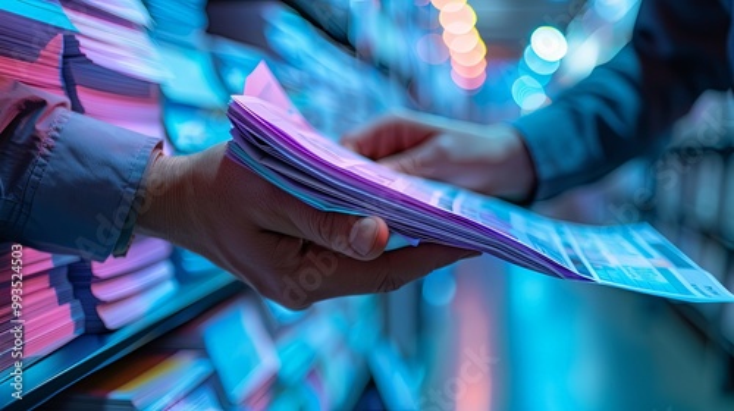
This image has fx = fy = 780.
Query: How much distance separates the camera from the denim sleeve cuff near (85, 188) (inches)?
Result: 22.5
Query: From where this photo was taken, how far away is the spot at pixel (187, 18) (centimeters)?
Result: 77.8
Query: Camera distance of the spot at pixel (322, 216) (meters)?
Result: 0.578
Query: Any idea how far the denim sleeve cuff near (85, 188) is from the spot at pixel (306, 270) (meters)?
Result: 0.187
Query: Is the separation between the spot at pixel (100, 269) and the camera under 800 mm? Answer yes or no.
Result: yes
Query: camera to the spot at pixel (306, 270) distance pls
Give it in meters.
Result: 0.650
